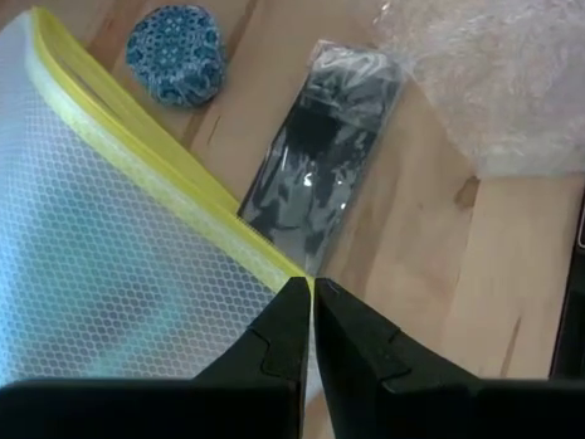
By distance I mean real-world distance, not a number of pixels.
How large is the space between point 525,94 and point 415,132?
0.067 meters

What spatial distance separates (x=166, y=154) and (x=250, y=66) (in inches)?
3.48

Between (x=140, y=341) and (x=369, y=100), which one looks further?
(x=369, y=100)

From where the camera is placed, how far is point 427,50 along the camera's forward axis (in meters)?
0.275

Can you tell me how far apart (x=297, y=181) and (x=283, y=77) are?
0.261 feet

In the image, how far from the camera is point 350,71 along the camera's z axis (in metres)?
0.280

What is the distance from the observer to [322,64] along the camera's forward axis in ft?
0.931

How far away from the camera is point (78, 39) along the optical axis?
312 mm

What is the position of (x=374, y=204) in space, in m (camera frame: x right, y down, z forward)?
(0.049, -0.009, 0.252)

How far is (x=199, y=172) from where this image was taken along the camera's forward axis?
0.263 meters

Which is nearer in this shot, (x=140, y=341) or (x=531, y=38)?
(x=140, y=341)

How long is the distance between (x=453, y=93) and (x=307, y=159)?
3.97 inches

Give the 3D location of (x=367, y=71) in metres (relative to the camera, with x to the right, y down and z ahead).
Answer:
(0.050, -0.100, 0.279)

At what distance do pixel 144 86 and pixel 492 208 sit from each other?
0.248m

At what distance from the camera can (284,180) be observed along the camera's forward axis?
261mm

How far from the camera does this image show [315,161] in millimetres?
263

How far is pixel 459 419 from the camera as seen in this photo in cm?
3.9

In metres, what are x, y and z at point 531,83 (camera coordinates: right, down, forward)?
(0.145, -0.083, 0.256)

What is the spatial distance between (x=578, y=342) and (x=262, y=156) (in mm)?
204

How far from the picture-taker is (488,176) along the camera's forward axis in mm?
250
